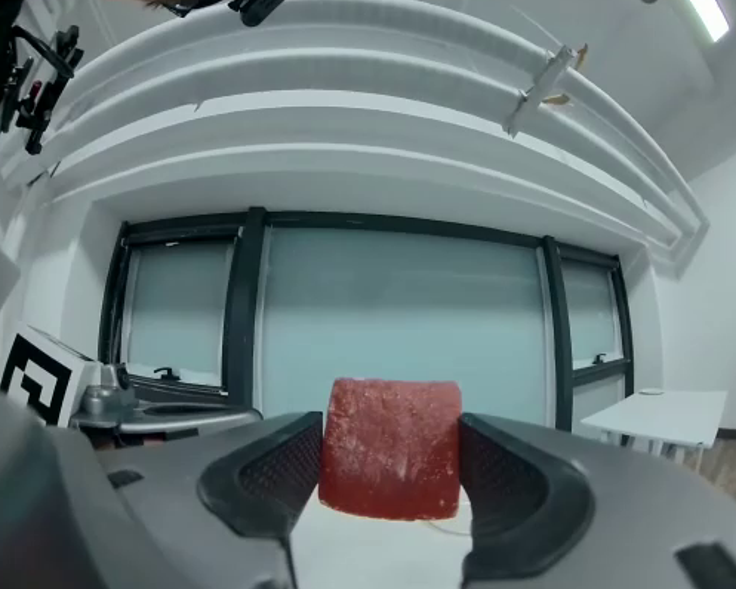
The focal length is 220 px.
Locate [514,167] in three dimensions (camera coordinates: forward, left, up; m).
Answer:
(0.894, -0.708, 0.638)

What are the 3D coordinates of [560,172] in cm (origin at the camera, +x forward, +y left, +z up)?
(85.4, -98.8, 66.0)

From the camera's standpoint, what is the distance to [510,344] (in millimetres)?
1038

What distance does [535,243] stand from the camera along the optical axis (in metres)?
1.137

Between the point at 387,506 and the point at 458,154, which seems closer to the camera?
the point at 387,506

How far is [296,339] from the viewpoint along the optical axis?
3.120 feet

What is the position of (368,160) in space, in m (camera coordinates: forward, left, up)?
(0.805, 0.006, 0.522)

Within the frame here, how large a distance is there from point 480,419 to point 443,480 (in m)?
0.032

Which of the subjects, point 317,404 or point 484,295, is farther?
point 484,295

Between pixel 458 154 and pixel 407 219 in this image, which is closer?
pixel 458 154

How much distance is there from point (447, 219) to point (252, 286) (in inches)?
38.64

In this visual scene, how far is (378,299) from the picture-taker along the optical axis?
102.3 centimetres

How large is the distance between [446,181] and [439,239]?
0.358 m

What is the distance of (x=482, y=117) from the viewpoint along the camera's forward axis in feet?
2.202

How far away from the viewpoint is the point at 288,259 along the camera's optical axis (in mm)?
1025

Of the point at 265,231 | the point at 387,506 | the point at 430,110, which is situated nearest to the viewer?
the point at 387,506

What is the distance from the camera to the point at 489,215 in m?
0.993

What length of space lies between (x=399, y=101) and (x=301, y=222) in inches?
26.59

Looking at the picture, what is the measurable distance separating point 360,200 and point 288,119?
45.3 centimetres

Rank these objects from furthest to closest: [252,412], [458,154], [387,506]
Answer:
[458,154] → [252,412] → [387,506]

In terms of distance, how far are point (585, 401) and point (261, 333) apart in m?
1.961

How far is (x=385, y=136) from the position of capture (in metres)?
0.834

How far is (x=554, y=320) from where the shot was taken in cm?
103.4
